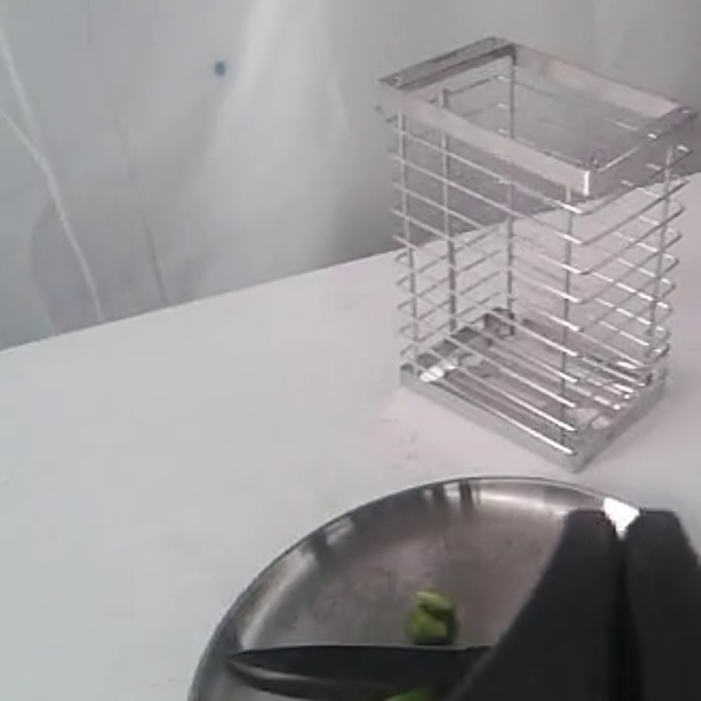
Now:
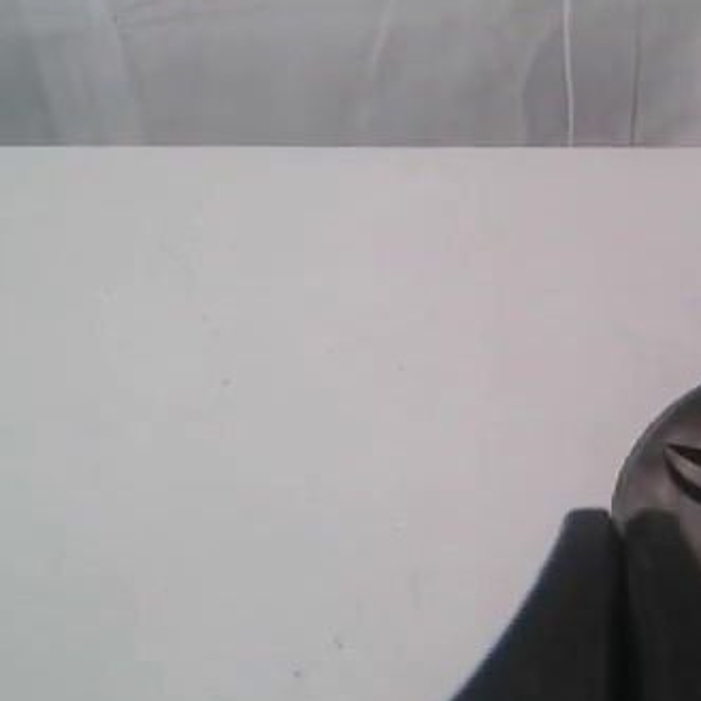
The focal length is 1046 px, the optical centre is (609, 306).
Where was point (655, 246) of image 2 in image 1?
[196, 423]
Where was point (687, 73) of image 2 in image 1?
[197, 215]
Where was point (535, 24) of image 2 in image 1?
[24, 207]
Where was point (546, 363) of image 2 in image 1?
[107, 596]
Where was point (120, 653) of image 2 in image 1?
out of view
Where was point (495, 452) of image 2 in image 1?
out of view
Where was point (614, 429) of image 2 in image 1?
[182, 648]
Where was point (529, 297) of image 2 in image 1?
[79, 523]
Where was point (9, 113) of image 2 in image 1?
out of view
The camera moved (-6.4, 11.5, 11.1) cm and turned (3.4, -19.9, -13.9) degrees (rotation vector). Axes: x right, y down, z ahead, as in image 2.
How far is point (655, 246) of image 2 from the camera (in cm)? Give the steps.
Match in image 1: (196, 423)
Lens distortion: small
Without the rotation = (196, 423) rotated by (-3.4, 19.9, 13.9) degrees = (553, 422)
Parallax in y = 422 - 246 = 176 px
Pixels from centre = 422 - 306 = 116 px
Depth = (focal length × move down - pixels from centre × move ahead) / parallax = (1046 × 11.5 - 116 × 11.1) / 176 = (12029 - 1287.6) / 176 = 10741.4 / 176 = 61.0 cm
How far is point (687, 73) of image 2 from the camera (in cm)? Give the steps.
Match in image 1: (197, 215)
Lens distortion: small
Without the rotation = (197, 215) rotated by (-3.4, 19.9, 13.9) degrees = (601, 234)
Parallax in y = 234 - 73 = 161 px
Pixels from centre = 234 - 306 = -72 px
Depth = (focal length × move down - pixels from centre × move ahead) / parallax = (1046 × 11.5 - (-72) × 11.1) / 161 = (12029 - (-799.2)) / 161 = 12828.2 / 161 = 79.7 cm
